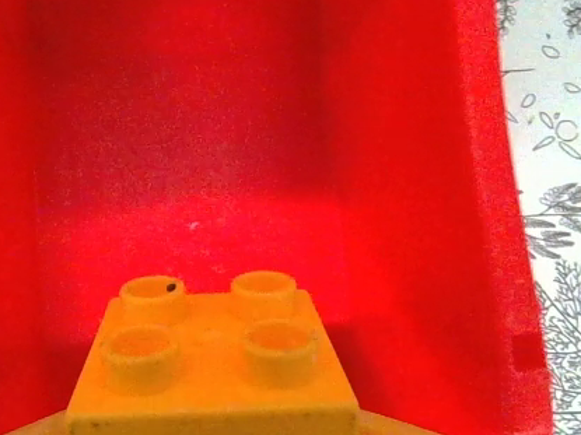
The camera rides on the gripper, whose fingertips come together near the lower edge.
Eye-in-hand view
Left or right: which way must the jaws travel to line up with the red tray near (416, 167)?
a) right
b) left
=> a
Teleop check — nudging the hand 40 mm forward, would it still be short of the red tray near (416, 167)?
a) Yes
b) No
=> a
